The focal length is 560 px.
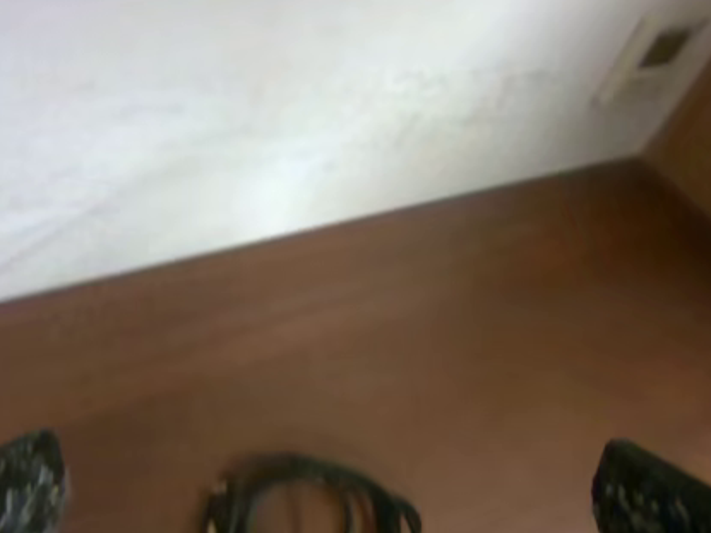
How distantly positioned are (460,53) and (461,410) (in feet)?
1.224

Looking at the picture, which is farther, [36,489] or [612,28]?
[612,28]

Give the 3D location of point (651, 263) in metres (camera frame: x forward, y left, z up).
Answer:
(0.802, -0.423, 0.005)

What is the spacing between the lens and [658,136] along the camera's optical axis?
3.186ft

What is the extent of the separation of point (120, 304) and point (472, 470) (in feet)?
1.265

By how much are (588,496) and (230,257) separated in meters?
0.445

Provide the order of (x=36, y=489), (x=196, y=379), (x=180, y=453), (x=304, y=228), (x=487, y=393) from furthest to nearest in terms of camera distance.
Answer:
1. (x=304, y=228)
2. (x=487, y=393)
3. (x=196, y=379)
4. (x=180, y=453)
5. (x=36, y=489)

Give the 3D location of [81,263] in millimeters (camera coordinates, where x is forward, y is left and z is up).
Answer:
(557, 279, 3)

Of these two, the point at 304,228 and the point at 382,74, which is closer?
the point at 382,74

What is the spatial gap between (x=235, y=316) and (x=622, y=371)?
0.451 meters

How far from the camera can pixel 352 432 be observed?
1.734 ft

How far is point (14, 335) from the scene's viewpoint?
51.4cm

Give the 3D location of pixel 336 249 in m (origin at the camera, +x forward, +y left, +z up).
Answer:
(0.680, 0.023, 0.021)

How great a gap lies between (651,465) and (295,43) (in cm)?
46.8

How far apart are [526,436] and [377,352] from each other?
0.173m

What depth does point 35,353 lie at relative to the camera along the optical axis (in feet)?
1.661

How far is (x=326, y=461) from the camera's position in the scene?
49.9 centimetres

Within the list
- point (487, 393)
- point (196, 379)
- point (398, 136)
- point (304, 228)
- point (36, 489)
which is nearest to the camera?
point (36, 489)

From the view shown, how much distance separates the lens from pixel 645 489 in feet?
0.275

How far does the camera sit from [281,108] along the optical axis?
531 millimetres

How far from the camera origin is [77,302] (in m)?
0.553

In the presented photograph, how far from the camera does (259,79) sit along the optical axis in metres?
0.493

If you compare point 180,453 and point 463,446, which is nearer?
point 180,453
